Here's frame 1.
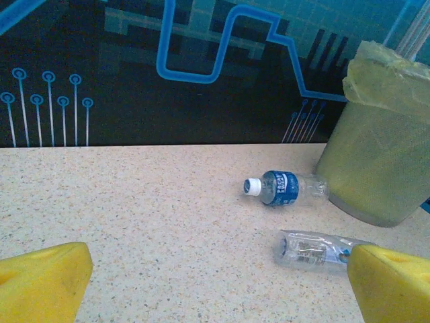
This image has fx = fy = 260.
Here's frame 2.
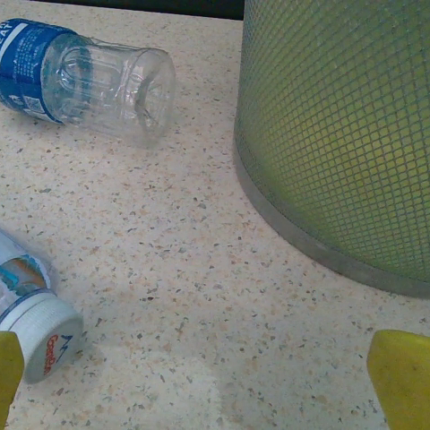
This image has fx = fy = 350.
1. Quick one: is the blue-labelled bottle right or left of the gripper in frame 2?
left
